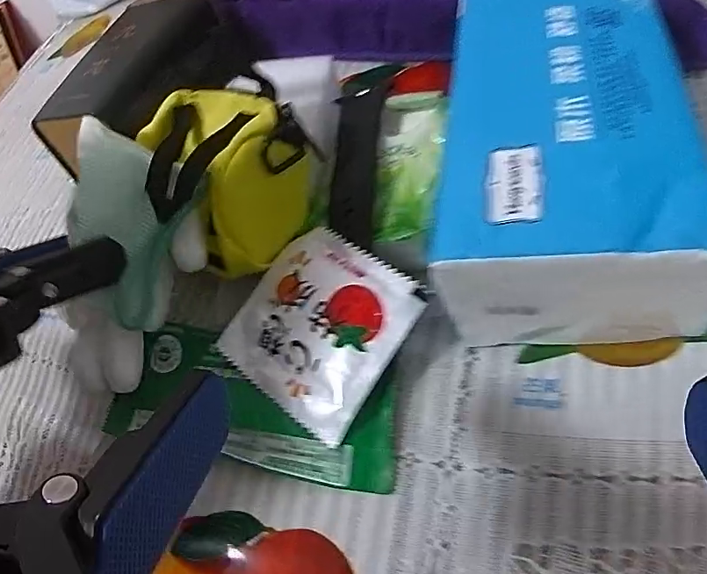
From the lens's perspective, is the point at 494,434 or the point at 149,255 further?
the point at 149,255

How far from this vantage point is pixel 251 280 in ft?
0.759

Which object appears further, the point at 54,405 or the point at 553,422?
the point at 54,405

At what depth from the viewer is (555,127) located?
151 mm

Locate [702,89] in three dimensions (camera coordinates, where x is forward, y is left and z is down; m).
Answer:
(0.211, -0.168, -0.095)

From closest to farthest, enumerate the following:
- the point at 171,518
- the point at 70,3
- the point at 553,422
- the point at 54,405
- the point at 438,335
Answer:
the point at 171,518 → the point at 553,422 → the point at 438,335 → the point at 54,405 → the point at 70,3

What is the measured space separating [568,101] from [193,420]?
14.2 cm

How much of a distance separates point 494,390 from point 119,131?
0.715 ft

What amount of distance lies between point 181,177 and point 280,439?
101mm

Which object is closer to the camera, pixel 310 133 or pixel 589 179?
pixel 589 179

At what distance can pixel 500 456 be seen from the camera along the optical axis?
16.4 centimetres

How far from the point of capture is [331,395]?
179 mm

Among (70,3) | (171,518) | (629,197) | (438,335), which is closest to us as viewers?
(171,518)

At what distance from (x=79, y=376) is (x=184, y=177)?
0.105 meters

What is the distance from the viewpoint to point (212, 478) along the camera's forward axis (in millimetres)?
191

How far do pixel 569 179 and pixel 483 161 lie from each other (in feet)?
0.090

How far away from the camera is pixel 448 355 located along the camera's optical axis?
18.8cm

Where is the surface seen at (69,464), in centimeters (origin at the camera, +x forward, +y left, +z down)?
(21.3, 13.2, 8.3)

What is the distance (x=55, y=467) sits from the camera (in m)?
0.215

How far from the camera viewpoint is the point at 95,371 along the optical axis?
215 millimetres

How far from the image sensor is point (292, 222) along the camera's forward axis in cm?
20.8

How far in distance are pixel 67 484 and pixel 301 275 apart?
131 millimetres

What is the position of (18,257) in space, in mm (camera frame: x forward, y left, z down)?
(193, 141, -7)
